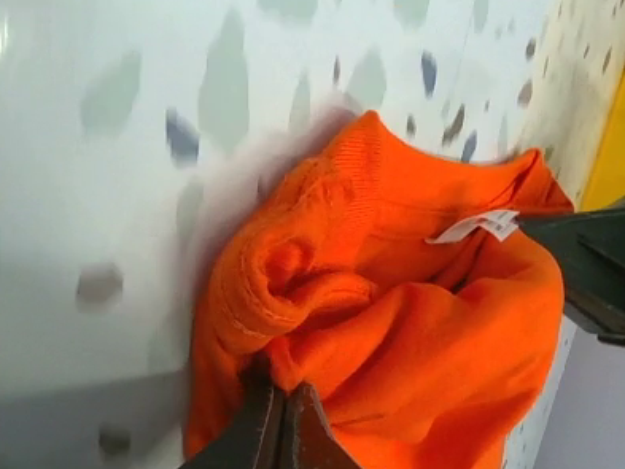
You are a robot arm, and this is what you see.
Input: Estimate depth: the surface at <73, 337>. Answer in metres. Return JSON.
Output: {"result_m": 0.110}
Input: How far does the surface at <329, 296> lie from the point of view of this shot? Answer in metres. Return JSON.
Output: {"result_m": 0.157}
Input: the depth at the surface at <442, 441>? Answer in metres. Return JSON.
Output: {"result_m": 0.189}
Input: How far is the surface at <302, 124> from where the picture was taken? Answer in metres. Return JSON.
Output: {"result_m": 0.153}
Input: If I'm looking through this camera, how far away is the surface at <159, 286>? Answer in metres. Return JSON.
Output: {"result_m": 0.125}
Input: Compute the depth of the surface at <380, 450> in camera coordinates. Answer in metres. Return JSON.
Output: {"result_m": 0.174}
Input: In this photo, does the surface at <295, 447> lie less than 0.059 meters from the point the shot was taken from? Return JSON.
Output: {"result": false}
